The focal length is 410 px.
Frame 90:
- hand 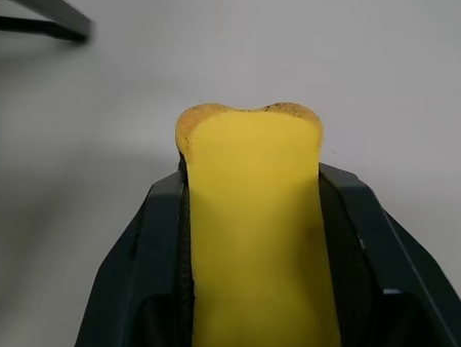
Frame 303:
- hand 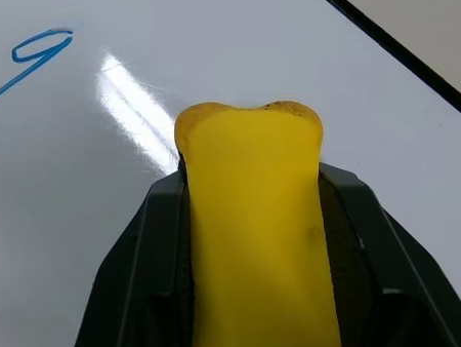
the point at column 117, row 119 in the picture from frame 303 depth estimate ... 124 mm
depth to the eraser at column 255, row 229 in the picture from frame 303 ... 84 mm
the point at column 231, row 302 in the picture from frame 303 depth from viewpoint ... 79 mm
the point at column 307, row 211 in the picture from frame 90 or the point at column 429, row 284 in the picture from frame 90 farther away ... the point at column 307, row 211 in the picture from frame 90
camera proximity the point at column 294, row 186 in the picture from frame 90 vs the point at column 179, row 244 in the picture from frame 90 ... the point at column 179, row 244 in the picture from frame 90
